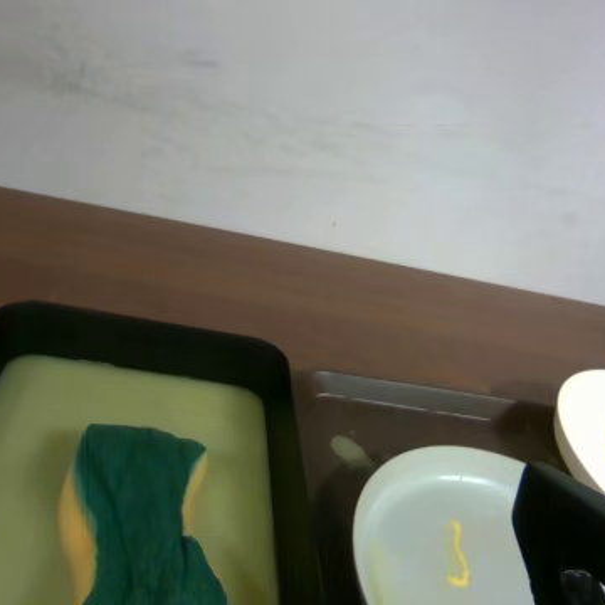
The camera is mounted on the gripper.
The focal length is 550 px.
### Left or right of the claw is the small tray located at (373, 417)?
right

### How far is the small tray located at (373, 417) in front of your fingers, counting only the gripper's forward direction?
247 millimetres

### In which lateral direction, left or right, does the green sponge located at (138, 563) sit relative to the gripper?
left

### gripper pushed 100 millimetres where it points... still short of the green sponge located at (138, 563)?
nope

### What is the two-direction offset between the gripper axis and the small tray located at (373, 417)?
90 millimetres right and 175 millimetres down

